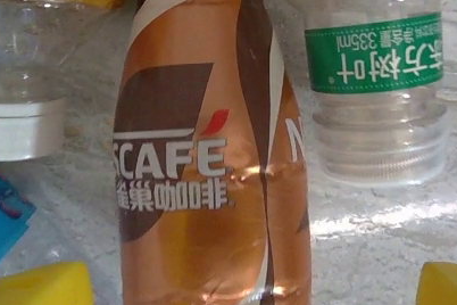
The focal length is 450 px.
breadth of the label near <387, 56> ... 0.019 m.
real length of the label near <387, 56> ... 0.038 m.
